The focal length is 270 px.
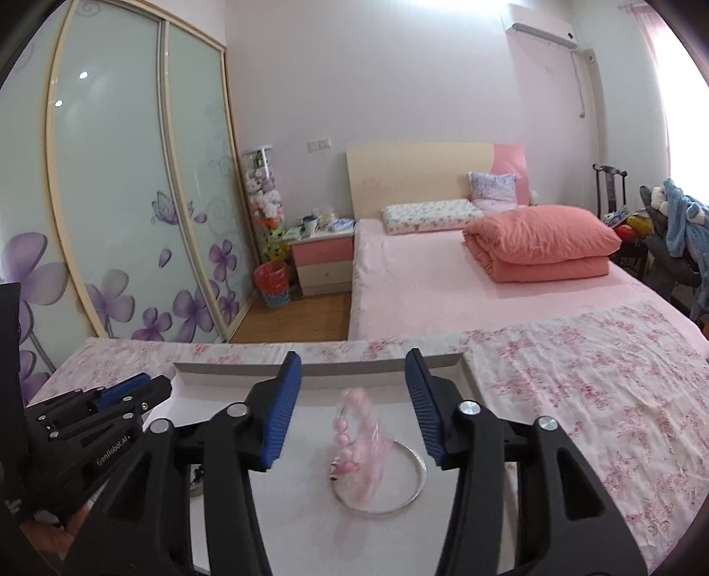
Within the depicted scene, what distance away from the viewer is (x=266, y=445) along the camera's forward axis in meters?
0.068

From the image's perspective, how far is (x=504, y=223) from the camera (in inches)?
39.72

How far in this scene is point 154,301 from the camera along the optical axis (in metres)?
1.057

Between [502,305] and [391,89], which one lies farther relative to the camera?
[391,89]

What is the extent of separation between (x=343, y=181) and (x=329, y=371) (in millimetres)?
1987

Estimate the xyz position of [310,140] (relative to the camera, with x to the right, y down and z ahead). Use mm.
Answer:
(-334, -1137, 1883)

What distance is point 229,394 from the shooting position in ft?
0.848

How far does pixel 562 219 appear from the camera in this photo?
2.975 feet

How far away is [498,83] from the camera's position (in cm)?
155.3

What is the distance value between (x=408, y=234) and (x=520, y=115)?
1568mm

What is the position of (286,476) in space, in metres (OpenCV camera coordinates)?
(-0.054, 0.150, 0.174)

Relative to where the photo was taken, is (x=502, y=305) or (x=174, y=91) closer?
(x=502, y=305)

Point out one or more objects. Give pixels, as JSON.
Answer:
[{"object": "silver bangle", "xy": [414, 488]}, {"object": "pink bead bracelet", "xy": [355, 443]}]

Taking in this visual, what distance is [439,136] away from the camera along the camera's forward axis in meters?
1.824

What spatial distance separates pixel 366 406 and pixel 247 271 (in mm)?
2036

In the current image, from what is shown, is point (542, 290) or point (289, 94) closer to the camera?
point (542, 290)

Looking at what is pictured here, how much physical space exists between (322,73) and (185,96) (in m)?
1.050

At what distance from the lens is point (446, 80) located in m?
1.604
